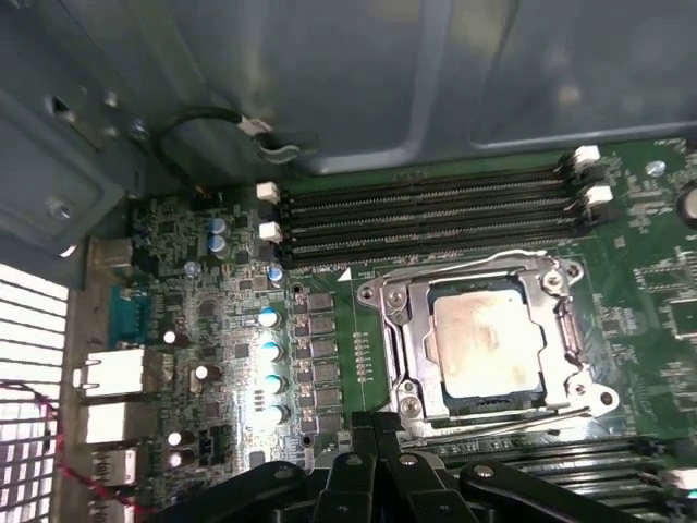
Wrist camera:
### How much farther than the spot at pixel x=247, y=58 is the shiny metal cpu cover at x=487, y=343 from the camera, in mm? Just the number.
34

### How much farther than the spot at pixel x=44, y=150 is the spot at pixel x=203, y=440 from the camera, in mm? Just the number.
44

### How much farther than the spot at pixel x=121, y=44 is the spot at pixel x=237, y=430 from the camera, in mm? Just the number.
52

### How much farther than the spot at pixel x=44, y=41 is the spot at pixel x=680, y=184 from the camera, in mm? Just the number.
81

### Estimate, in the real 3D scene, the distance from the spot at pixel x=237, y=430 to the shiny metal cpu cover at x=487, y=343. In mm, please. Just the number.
113

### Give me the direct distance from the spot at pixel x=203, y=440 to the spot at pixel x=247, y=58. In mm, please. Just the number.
147

